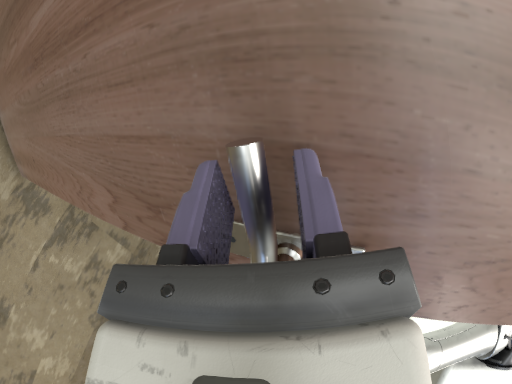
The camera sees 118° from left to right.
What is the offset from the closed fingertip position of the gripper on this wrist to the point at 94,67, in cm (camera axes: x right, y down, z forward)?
(-16.7, -12.2, 6.3)

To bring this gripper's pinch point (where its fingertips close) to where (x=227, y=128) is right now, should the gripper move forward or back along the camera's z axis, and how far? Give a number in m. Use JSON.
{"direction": "forward", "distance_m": 0.038}

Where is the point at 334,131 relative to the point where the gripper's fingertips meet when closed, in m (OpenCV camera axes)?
(0.044, -0.031, 0.007)

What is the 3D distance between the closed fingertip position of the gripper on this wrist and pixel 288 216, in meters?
0.065

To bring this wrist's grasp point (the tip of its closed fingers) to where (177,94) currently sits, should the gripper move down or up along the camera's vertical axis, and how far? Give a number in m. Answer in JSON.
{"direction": "up", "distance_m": 0.069}

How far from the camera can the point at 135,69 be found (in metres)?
0.175

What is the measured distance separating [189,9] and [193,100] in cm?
6.7

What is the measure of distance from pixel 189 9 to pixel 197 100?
67 millimetres

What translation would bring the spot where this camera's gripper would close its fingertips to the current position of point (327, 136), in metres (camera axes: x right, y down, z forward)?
(0.040, -0.028, 0.011)

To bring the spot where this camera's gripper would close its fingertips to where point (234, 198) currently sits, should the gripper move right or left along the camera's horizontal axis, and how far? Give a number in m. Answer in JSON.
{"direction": "left", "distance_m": 0.020}

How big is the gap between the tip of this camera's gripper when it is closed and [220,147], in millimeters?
64

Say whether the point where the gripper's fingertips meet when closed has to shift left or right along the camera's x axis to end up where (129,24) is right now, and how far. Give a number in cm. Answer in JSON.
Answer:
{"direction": "left", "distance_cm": 10.6}

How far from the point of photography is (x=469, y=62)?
0.082 meters

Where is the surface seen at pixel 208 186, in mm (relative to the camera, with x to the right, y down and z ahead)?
(-21, -2, 107)

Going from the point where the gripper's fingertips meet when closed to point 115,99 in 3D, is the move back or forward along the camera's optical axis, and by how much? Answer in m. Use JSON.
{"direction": "forward", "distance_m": 0.072}

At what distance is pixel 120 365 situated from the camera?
4.8cm

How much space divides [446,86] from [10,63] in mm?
698

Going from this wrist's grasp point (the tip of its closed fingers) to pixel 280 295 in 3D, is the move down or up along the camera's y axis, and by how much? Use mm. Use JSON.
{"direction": "down", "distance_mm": 31}

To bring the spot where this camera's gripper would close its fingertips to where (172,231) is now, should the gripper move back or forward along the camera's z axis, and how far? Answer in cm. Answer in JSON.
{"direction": "back", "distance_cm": 4.1}

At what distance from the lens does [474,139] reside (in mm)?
100
